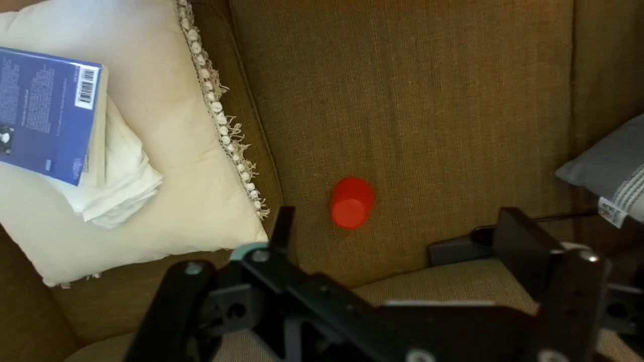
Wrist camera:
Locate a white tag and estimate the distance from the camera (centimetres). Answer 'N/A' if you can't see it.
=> [612, 212], 57 centimeters
